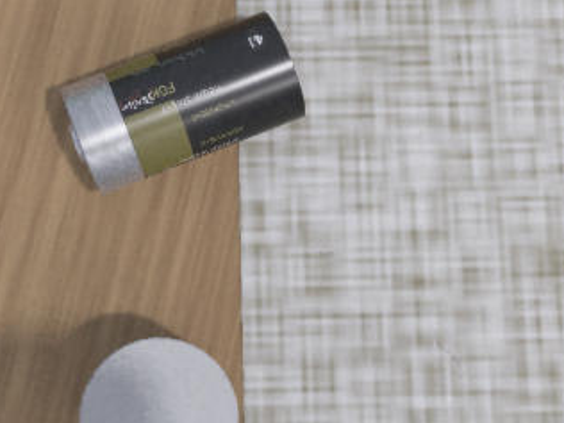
Query: Guess how far the cylinder at pixel (157, 418) is from the lens. (Unit: m)
Result: 0.255 meters.
Query: Depth estimate for the battery at pixel (182, 102), please. (Unit: m)
Result: 0.271 meters.
Query: Estimate the real-world distance between the battery at pixel (182, 102) and the cylinder at pixel (157, 418). (Unit: m)
Result: 0.067 meters.
Query: Estimate depth: the spot at (4, 277). (Unit: m)
Result: 0.290 meters.
Query: Please tell me the depth of the spot at (406, 338) as seen from the camera. (Unit: m)
Result: 0.294 meters.
Query: Give me the range from the camera to the spot at (420, 193). (Unit: m)
Result: 0.299 meters.
Query: What's the z-distance of the spot at (248, 373) from the camera? (Unit: m)
Result: 0.291 meters.
